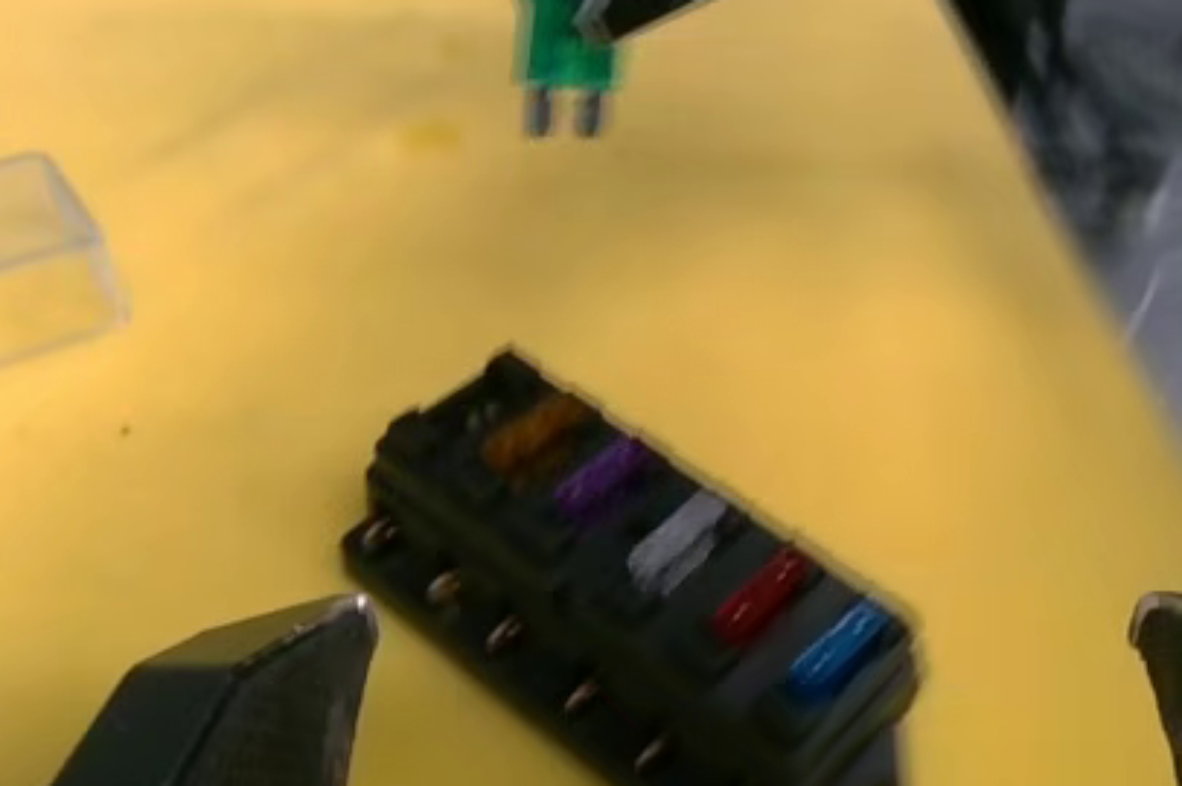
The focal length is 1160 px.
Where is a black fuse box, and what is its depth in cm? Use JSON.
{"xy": [714, 668], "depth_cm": 16.4}
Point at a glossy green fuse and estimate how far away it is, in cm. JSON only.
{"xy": [572, 65], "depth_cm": 14.4}
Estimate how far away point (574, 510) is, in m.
0.181
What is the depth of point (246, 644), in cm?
8.2
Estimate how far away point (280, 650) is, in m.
0.081
